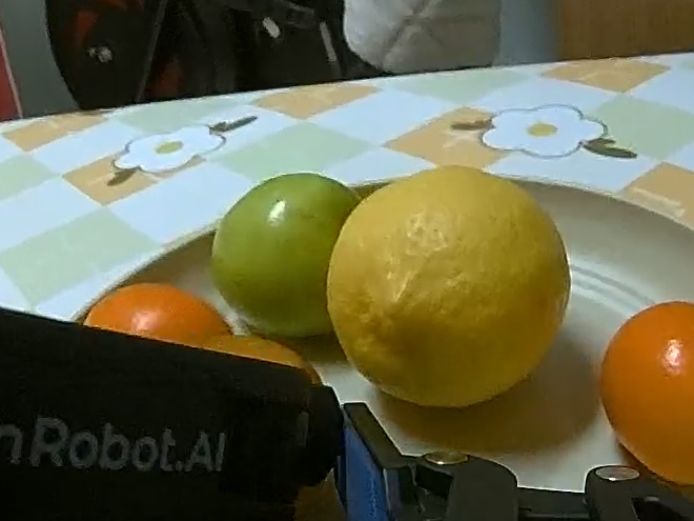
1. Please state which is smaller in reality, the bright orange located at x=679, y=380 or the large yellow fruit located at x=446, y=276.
The bright orange
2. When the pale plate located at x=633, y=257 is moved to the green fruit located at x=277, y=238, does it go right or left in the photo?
Left
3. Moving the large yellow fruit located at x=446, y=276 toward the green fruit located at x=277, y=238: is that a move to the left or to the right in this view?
Left
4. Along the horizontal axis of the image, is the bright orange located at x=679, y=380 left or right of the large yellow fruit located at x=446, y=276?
Right
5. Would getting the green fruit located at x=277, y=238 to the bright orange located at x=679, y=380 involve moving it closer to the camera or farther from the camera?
Closer
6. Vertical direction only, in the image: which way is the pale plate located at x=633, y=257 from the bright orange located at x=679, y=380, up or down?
Up
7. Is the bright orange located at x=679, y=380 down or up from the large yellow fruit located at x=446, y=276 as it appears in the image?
Down
